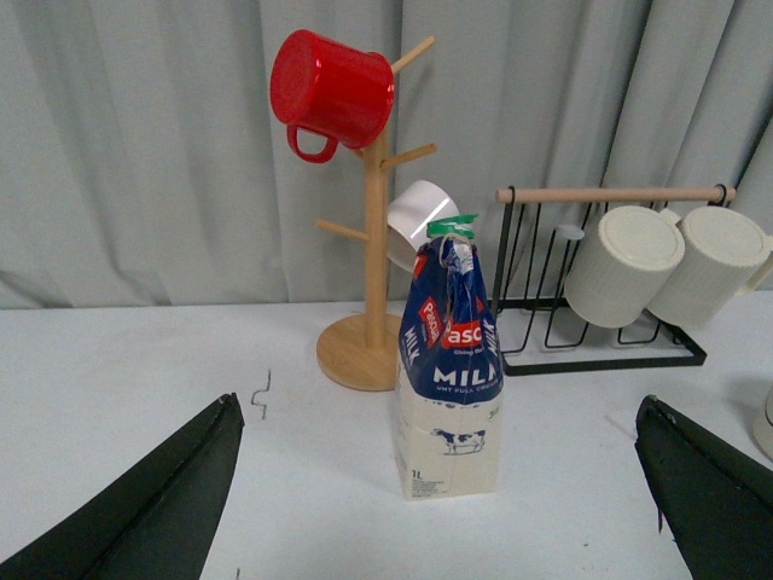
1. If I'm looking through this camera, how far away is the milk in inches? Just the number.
11.8
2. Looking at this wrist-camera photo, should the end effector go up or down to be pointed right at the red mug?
up
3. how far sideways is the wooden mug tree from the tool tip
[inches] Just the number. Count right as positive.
-1.0
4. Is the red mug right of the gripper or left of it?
left
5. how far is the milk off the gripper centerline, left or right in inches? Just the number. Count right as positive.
+1.2
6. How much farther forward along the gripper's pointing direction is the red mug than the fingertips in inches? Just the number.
11.0
